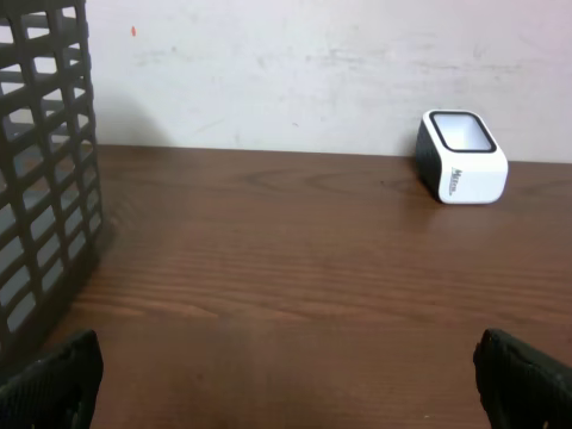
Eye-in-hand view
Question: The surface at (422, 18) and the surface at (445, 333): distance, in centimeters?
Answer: 42.2

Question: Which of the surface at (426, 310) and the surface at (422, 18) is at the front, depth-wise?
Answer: surface at (426, 310)

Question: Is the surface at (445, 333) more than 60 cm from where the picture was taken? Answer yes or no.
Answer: No

